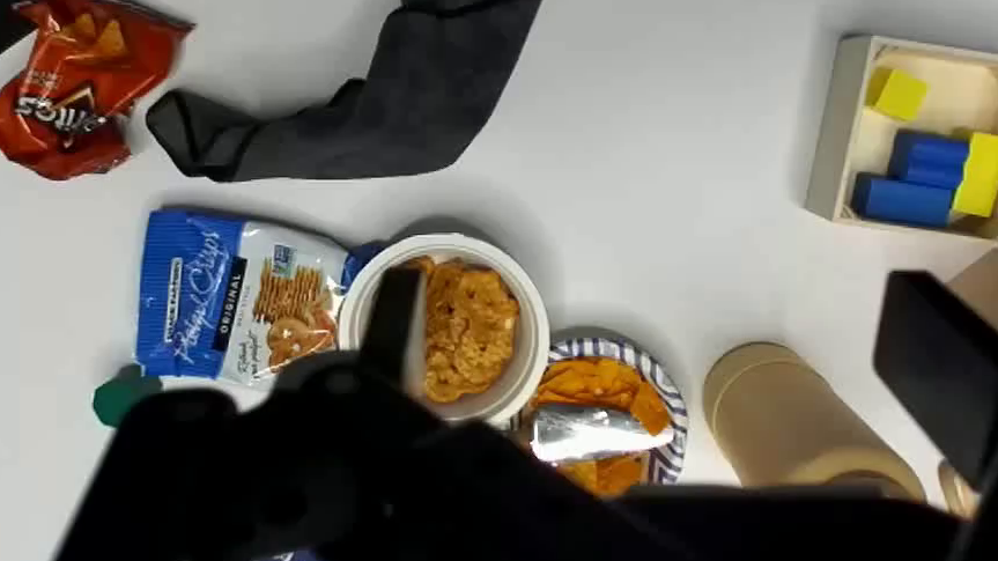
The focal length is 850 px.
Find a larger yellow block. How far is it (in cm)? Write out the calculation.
Location: (982, 175)
Edges: (971, 215), (992, 135)
Apparent size = √((992 - 971)² + (215 - 135)²) = 83 px
Real size ≈ 6.1 cm
Distance = focal length × real size / apparent size = 850 × 6.1 / 83 = 62.5 cm
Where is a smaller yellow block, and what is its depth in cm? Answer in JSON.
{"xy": [899, 95], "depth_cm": 61.9}
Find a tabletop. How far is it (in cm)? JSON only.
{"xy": [667, 14], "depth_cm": 64.6}
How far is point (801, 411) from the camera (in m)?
0.58
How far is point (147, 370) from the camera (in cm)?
67.4
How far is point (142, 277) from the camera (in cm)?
66.8
